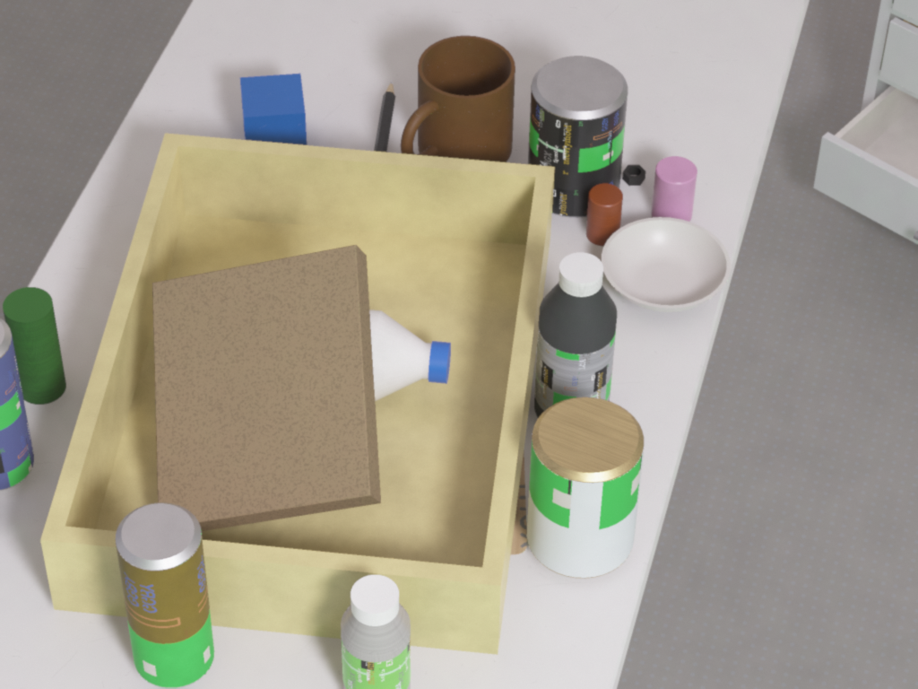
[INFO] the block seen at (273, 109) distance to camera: 6 feet
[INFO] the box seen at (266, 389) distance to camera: 5 feet
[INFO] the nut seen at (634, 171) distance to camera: 6 feet
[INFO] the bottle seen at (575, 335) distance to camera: 5 feet
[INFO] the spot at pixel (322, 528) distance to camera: 5 feet
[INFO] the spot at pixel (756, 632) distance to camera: 9 feet
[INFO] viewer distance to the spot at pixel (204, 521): 5 feet
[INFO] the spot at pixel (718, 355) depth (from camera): 10 feet
